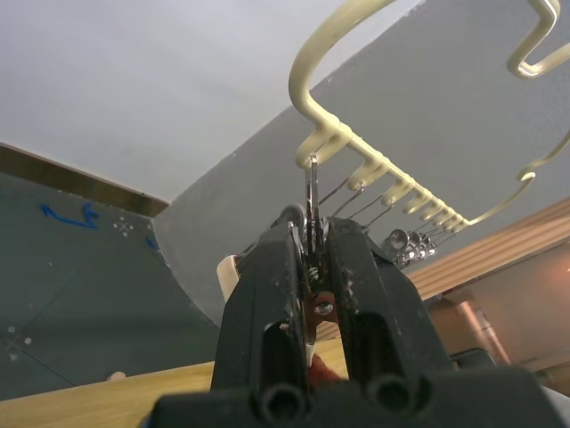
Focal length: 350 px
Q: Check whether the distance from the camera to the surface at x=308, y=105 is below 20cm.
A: yes
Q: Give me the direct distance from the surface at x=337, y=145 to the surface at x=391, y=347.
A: Best guess: 5.7cm.
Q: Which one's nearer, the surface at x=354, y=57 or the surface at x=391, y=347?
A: That's the surface at x=391, y=347.
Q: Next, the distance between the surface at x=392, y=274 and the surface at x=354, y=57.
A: roughly 85.2cm
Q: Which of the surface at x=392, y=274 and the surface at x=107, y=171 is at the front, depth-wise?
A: Pretty sure it's the surface at x=392, y=274.
